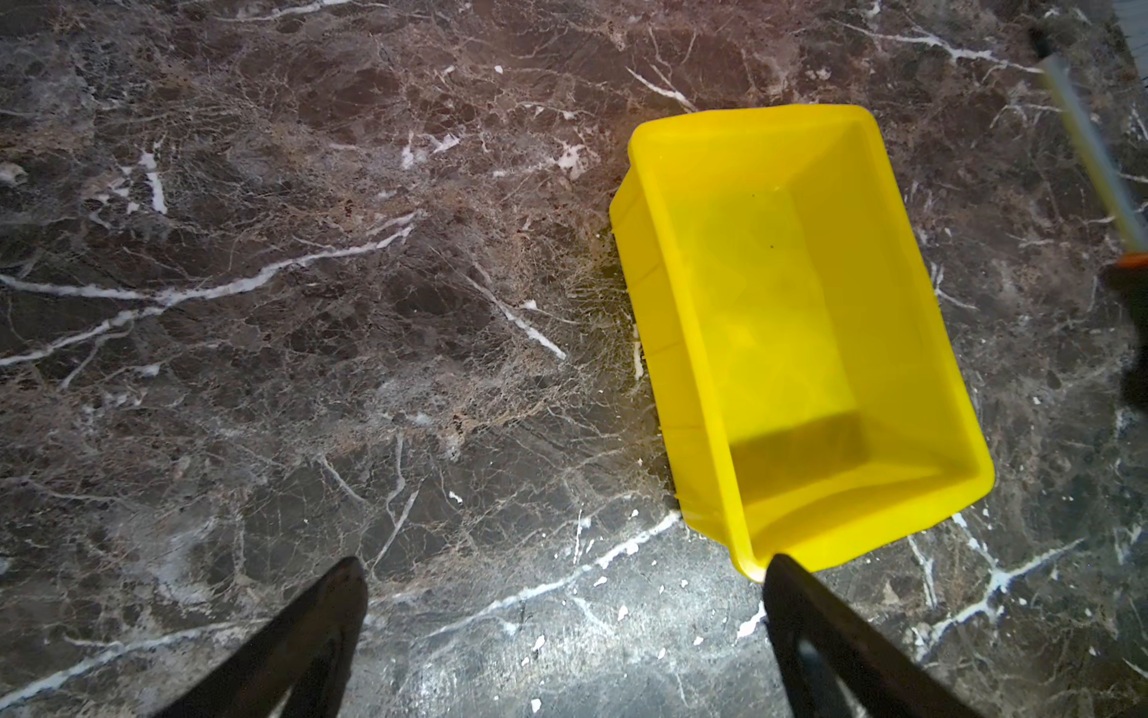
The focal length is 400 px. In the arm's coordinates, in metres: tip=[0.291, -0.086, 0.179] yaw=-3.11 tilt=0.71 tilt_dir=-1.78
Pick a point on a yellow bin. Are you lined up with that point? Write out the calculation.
Yellow bin: at (827, 447)
Going straight down, the gripper lands at: (506, 496)
Gap right in the image: about 0.236 m
Gap up in the image: about 0.026 m
Image right, in the arm's axes = (cos(yaw), sin(yaw)) = (cos(-3.11), sin(-3.11)) = (-1.000, -0.032)
Image up, in the arm's axes = (-sin(yaw), cos(yaw)) = (0.032, -1.000)
Move = gap right * image right + gap up * image up = 0.236 * (-1.000, -0.032) + 0.026 * (0.032, -1.000) = (-0.235, -0.034) m
Target = tip + move = (0.291, -0.086) + (-0.235, -0.034) = (0.056, -0.120) m
Distance to move = sqrt((-0.235)^2 + (-0.034)^2) = 0.237 m
Lined up (within 0.02 m)? 0.237 >= 0.02, so no
